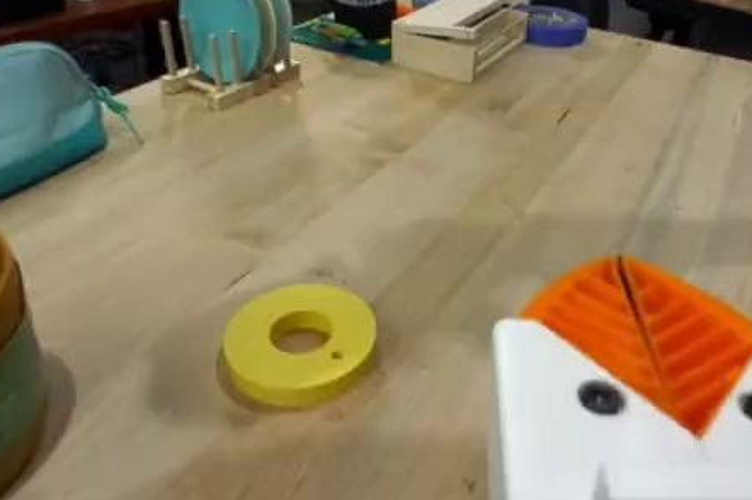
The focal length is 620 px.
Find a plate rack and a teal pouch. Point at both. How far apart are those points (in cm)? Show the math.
Plate rack: pixel (230, 96), depth ≈ 65.6 cm
Teal pouch: pixel (5, 118), depth ≈ 49.0 cm
Difference across the image ≈ 12.8 cm
Depth difference = 65.6 - 49.0 = 16.6 cm
Straight-line distance = sqrt(difference across the image^2 + depth difference^2) = sqrt(12.8^2 + 16.6^2) = 21.0 cm
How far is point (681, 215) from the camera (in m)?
0.531
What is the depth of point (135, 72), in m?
2.045
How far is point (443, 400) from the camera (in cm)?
35.5
